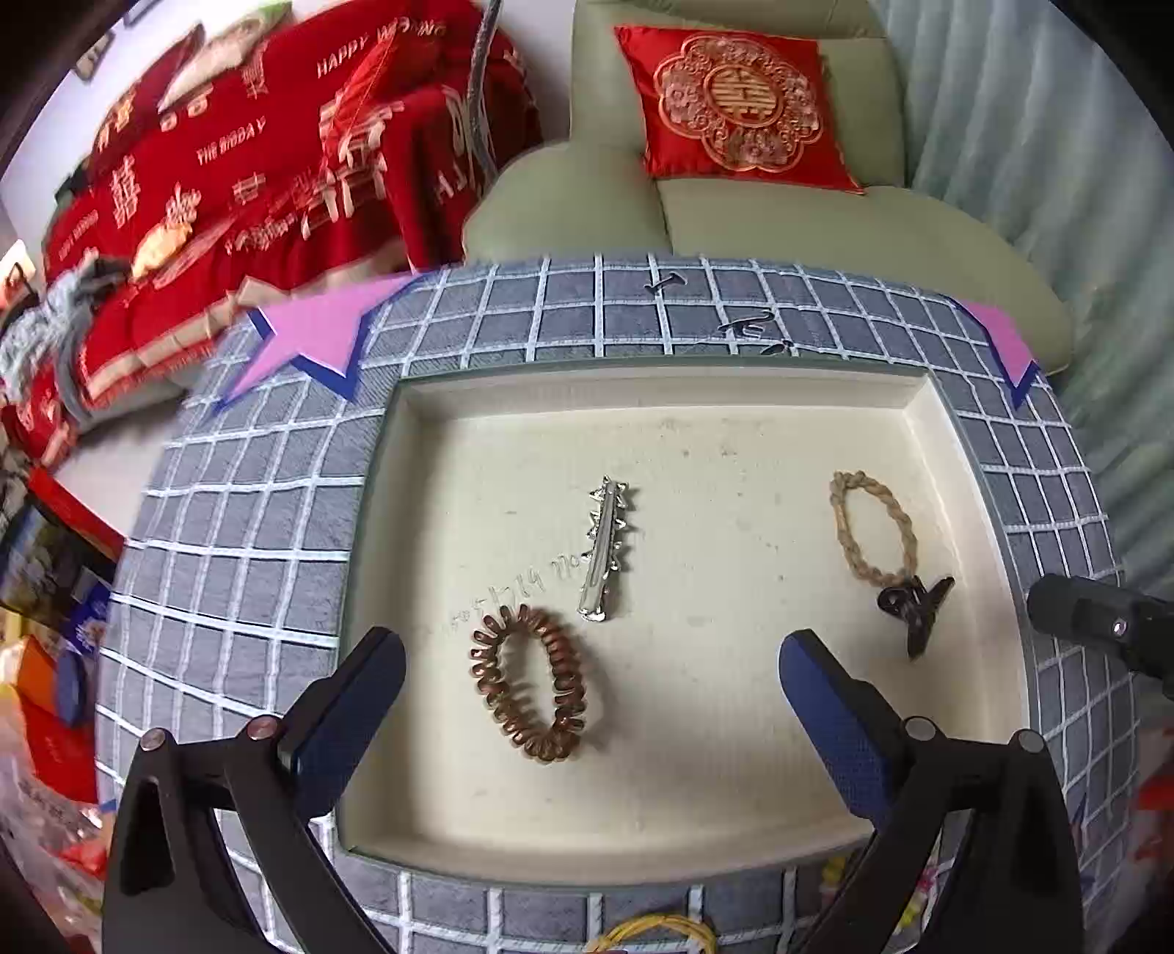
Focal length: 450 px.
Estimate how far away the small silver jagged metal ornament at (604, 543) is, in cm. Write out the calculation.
Real span ≈ 6.0 cm
Edges: (595, 620), (612, 480)
Apparent span = √((612 − 595)² + (620 − 480)²) = 141 px
Distance from the camera = focal length × real span ÷ apparent span = 450 × 6.0 ÷ 141 = 19.1 cm
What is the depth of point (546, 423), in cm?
22.2
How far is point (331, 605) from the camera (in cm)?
18.4
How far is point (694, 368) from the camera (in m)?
0.202
